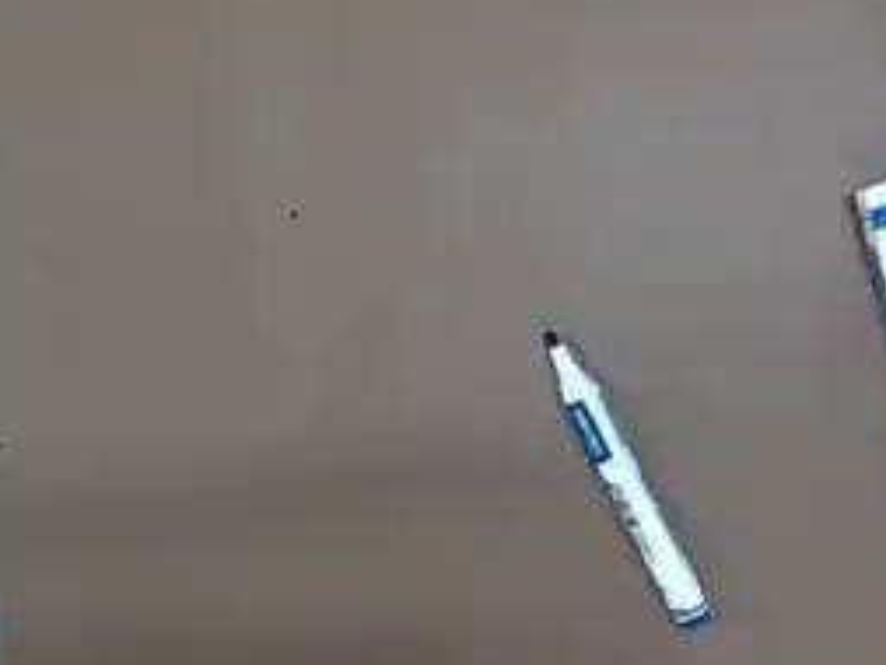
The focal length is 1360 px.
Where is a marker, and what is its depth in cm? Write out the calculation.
Location: (621, 474)
Endpoints: (547, 334), (697, 623)
Size in the image = √((697 - 547)² + (623 - 334)²) = 326 px
Physical size ≈ 13.6 cm
Distance from the camera = focal length × physical size / size in the image = 1360 × 13.6 / 326 = 56.7 cm
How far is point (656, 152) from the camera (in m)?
0.56
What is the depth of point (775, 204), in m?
0.56
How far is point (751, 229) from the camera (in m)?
0.56
